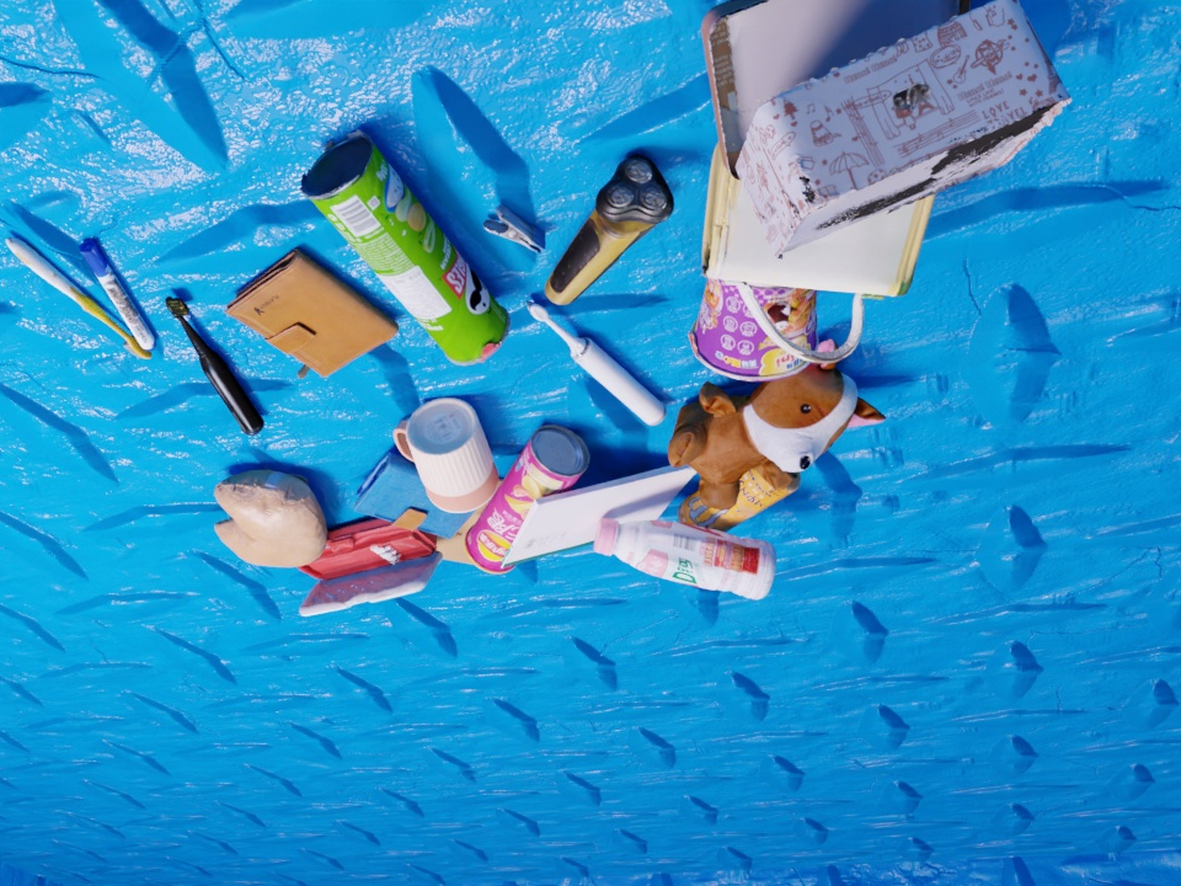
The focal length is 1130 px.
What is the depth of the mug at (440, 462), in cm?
122.0
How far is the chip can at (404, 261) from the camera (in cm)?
96.8
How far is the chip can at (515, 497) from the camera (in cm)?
128.3
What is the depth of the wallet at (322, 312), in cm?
107.8
